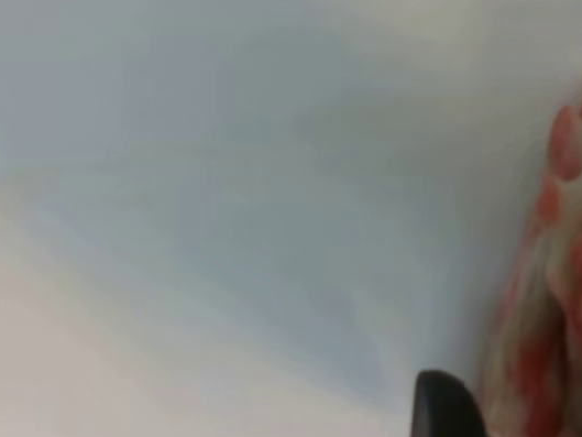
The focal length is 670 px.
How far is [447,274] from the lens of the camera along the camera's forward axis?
0.146 metres

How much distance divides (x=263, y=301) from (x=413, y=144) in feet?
0.154

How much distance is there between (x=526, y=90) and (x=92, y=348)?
0.110 meters

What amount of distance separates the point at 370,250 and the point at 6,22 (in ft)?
0.319

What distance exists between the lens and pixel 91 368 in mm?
153

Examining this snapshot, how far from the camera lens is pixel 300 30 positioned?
5.82 inches

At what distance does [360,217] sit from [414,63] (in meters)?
0.034

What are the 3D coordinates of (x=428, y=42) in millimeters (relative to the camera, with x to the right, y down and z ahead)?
(29, -37, 145)

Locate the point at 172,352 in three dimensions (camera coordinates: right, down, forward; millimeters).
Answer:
(-27, 31, 151)

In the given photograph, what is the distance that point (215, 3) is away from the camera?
150 mm

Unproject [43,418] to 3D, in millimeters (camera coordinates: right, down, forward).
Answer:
(-58, 47, 154)

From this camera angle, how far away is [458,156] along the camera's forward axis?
145 mm

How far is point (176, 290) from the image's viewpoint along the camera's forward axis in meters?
0.151

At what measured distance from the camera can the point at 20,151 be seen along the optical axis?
0.503ft

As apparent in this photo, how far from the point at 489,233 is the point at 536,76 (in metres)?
0.034

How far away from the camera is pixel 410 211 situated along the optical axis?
0.479 feet

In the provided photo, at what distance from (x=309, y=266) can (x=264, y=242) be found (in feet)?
0.037

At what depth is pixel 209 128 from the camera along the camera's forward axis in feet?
0.490
